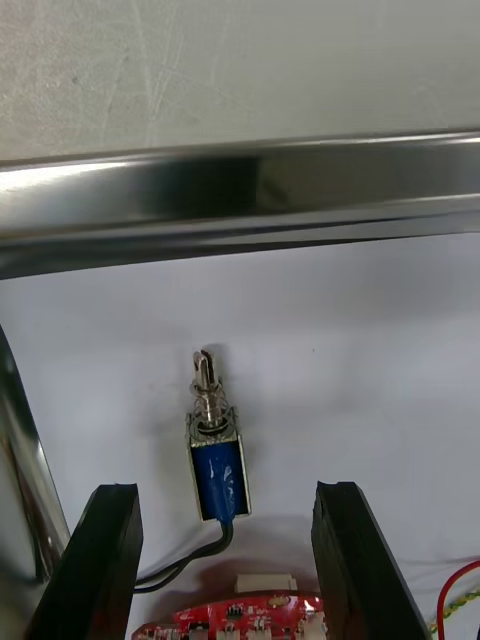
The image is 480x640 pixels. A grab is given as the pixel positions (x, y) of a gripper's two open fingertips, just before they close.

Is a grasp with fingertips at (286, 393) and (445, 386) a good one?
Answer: No

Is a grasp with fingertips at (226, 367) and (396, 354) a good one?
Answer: No

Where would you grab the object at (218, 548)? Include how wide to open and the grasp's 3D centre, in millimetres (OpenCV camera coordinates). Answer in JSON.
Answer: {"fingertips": [[150, 468], [282, 455]], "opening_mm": 39, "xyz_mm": [-4, 45, 116]}

